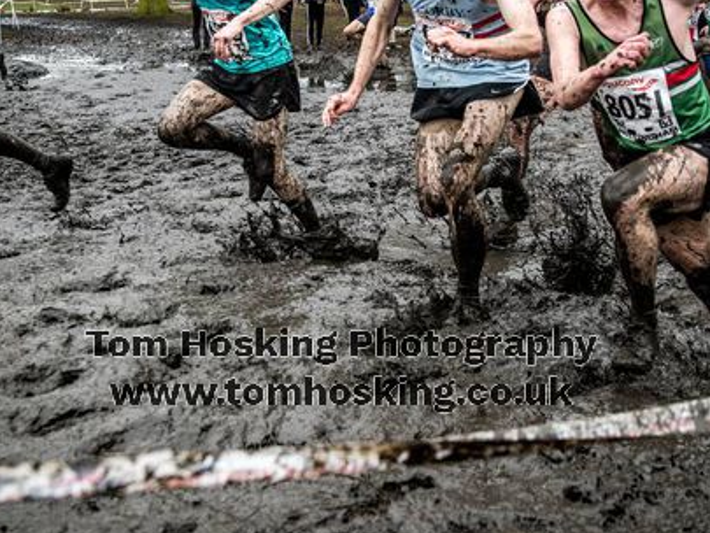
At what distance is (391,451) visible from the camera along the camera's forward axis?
1.70 meters

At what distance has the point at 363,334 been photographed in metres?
3.77

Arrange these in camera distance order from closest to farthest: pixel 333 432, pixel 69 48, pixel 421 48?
pixel 333 432
pixel 421 48
pixel 69 48

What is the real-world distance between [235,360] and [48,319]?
3.23ft

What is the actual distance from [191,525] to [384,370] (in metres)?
1.22

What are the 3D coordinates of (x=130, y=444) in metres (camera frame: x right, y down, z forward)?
(-0.75, 0.60, 2.84)

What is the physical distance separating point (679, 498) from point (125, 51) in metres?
17.5

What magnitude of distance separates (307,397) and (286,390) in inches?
4.0

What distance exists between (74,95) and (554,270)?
29.2 feet

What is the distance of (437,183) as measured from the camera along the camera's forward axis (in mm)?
3679

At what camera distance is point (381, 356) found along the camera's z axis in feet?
11.6

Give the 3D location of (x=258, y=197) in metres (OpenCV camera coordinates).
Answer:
(-0.56, -0.40, 4.86)

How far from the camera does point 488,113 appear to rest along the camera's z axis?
3651 millimetres

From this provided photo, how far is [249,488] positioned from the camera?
8.32ft

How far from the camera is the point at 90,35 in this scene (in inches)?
911

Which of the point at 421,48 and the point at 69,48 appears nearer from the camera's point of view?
the point at 421,48

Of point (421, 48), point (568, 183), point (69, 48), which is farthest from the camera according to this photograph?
point (69, 48)

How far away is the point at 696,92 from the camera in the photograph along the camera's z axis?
3.11 m

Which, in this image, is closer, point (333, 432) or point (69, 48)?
point (333, 432)

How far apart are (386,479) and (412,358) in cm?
98

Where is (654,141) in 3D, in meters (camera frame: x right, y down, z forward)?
(1.11, -0.46, 3.12)

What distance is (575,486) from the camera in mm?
2535

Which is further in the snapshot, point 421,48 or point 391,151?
point 391,151
